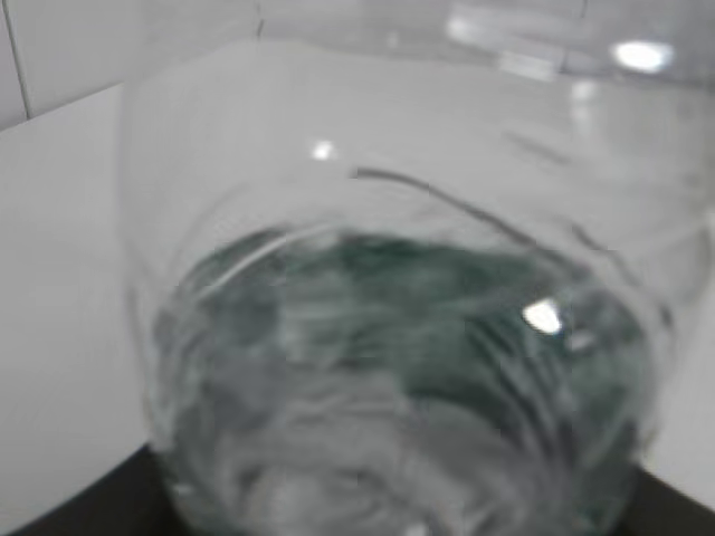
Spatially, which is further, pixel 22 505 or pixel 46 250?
pixel 46 250

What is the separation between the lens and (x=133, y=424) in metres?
0.172

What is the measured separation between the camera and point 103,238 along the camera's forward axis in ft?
0.855

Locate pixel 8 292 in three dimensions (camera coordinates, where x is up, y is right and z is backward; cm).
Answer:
(-1.7, -13.9, -22.1)

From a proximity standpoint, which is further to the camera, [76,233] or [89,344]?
[76,233]

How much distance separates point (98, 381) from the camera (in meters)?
0.185

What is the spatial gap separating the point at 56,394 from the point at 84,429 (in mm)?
19

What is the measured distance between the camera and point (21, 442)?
0.163 meters

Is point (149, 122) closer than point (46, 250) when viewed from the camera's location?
No

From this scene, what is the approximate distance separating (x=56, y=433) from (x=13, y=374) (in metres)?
0.033

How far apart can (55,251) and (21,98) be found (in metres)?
0.186

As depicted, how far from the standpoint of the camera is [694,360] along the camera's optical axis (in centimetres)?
22.2

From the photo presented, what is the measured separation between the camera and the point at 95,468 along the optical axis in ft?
0.518

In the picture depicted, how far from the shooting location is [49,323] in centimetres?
20.8

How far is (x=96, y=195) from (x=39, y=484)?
0.178 meters

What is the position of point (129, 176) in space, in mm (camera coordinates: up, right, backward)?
(43, -135, -327)

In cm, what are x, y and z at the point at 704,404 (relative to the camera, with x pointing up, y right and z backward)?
(-5.6, 12.5, -20.1)

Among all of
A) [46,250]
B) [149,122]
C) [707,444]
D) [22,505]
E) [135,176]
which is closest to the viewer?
[22,505]

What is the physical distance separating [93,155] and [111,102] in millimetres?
105

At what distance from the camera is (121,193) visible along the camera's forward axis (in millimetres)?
311

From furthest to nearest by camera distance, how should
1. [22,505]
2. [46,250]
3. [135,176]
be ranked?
[135,176] → [46,250] → [22,505]

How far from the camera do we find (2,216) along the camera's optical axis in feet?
0.883

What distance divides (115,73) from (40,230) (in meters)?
0.248
